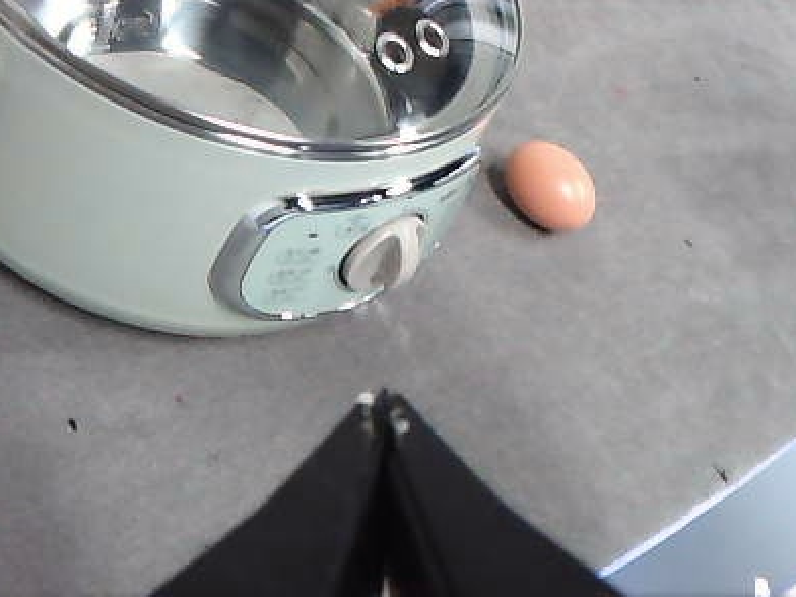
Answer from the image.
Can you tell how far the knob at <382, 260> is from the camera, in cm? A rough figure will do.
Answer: Its depth is about 36 centimetres.
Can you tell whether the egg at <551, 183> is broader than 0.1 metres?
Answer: no
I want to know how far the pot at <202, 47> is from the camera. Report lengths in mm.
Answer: That's 485 millimetres.
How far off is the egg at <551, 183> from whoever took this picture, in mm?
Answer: That's 521 millimetres.
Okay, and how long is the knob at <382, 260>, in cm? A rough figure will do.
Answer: I'd say 4 centimetres.
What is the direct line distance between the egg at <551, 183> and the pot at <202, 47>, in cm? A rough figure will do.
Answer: Approximately 21 centimetres.
